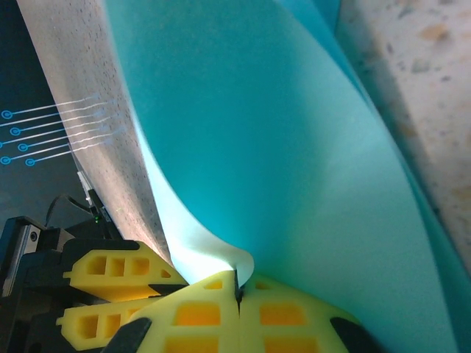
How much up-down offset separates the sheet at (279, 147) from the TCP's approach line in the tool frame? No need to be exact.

up by 5 centimetres

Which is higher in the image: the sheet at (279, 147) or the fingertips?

the sheet at (279, 147)

